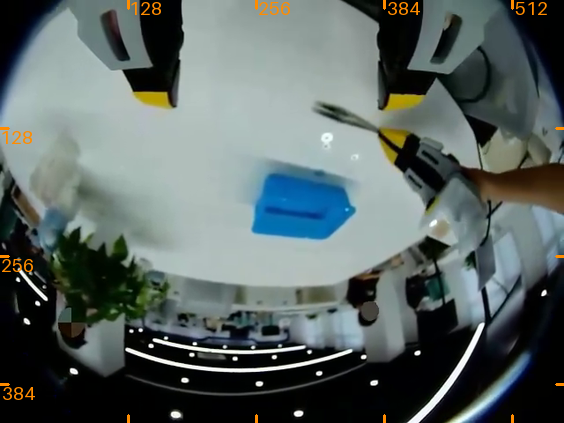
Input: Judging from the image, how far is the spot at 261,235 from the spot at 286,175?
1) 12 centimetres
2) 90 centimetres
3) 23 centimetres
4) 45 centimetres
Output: 3) 23 centimetres
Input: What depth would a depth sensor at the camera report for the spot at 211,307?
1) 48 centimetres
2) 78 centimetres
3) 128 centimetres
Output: 3) 128 centimetres
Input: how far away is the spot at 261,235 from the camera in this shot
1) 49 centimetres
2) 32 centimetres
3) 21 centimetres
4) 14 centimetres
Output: 1) 49 centimetres
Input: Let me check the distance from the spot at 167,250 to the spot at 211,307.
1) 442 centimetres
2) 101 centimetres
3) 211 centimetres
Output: 2) 101 centimetres
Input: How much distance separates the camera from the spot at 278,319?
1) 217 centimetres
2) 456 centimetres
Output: 2) 456 centimetres
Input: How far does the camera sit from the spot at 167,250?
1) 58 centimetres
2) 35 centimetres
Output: 1) 58 centimetres
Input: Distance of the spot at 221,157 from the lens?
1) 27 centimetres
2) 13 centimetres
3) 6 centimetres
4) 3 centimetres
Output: 1) 27 centimetres
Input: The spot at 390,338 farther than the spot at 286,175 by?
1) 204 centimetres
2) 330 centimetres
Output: 1) 204 centimetres
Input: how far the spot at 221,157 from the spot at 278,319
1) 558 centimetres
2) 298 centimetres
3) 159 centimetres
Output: 1) 558 centimetres
